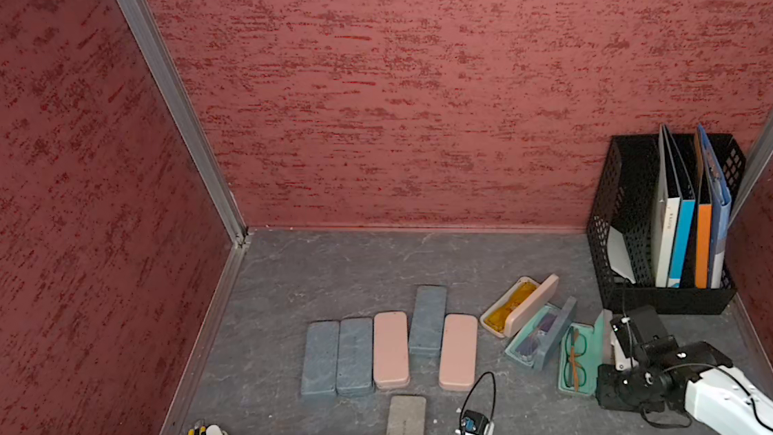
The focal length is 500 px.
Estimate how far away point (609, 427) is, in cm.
92.1
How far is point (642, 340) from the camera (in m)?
0.673
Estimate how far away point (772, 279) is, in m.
1.058
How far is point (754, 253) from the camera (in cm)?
111.8
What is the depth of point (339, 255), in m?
1.189
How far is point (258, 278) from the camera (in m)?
1.150
